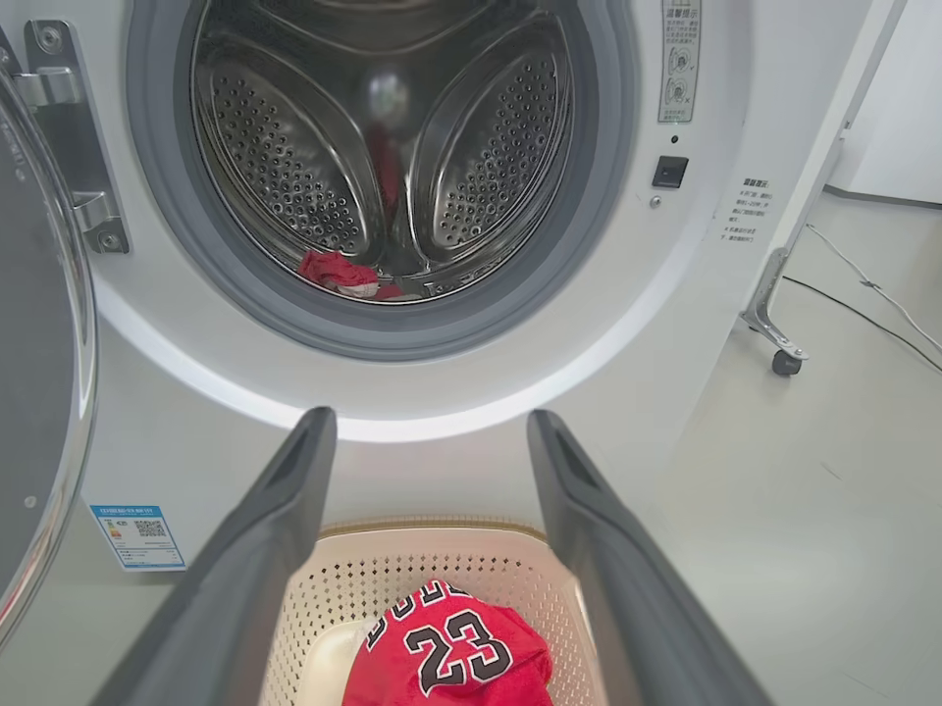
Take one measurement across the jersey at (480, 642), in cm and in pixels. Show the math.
True span ≈ 16.8 cm
Opposite edges: (364, 642), (545, 642)
Apparent span = 545 - 364 = 181 px
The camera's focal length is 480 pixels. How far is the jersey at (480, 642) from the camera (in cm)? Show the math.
Depth = focal length × true span / apparent span = 480 × 16.8 / 181 = 44.6 cm
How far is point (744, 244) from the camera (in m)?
0.354
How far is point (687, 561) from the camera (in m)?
0.616
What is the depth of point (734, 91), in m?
0.298
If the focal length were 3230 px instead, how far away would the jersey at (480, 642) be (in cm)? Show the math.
Depth = focal length × true span / apparent span = 3230 × 16.8 / 181 = 299.8 cm
